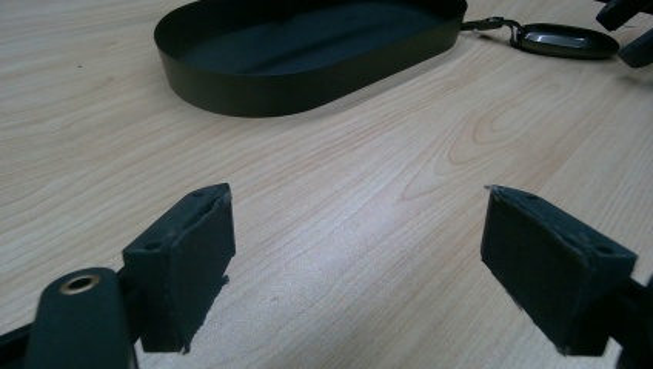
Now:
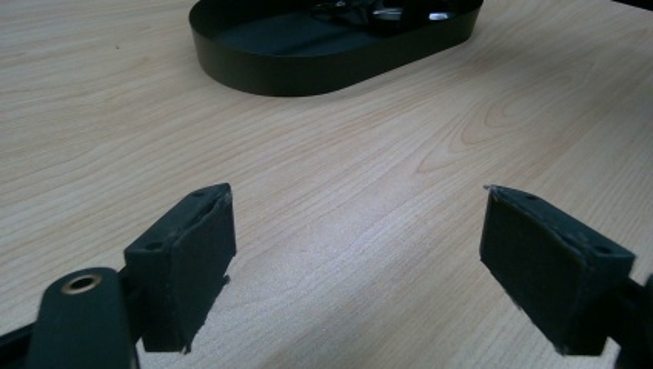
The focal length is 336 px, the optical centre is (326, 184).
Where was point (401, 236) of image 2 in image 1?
[385, 276]
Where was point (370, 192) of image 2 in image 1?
[351, 225]
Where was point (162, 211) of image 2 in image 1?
[120, 258]
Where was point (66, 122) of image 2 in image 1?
[17, 154]
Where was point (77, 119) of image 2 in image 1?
[30, 150]
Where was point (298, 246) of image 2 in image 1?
[271, 294]
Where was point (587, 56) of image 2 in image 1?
[575, 60]
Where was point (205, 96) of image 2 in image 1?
[173, 119]
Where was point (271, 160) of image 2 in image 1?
[243, 192]
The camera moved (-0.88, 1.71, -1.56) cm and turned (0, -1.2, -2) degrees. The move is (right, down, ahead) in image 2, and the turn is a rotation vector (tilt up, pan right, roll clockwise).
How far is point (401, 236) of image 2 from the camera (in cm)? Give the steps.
Same point in image 1: (385, 276)
Lens distortion: small
With the camera's turn undone = (385, 276) rotated by (0, 1.2, 2) degrees = (389, 278)
Disparity in y = 278 - 236 = 42 px
Pixels from centre = 278 - 184 = 94 px
Depth = (focal length * move down - pixels from centre * move ahead) / disparity = (336 * 1.71 - 94 * (-1.56)) / 42 = (574.56 - (-146.64)) / 42 = 721.2 / 42 = 17.2 cm
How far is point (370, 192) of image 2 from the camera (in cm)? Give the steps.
Same point in image 1: (351, 225)
Lens distortion: small
With the camera's turn undone = (351, 225) rotated by (0, 1.2, 2) degrees = (357, 226)
Disparity in y = 226 - 192 = 34 px
Pixels from centre = 226 - 184 = 42 px
Depth = (focal length * move down - pixels from centre * move ahead) / disparity = (336 * 1.71 - 42 * (-1.56)) / 34 = (574.56 - (-65.52)) / 34 = 640.08 / 34 = 18.8 cm
